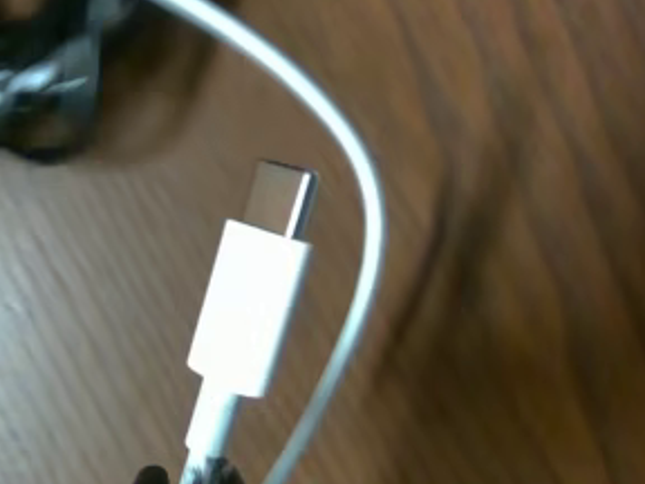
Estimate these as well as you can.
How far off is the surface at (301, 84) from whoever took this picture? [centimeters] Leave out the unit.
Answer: 17.6
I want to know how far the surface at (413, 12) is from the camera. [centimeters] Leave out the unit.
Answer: 18.0
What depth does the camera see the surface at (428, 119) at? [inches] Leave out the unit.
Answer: 7.1
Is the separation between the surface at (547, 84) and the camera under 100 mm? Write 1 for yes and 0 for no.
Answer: 0
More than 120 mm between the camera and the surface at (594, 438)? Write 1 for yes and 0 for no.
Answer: 1
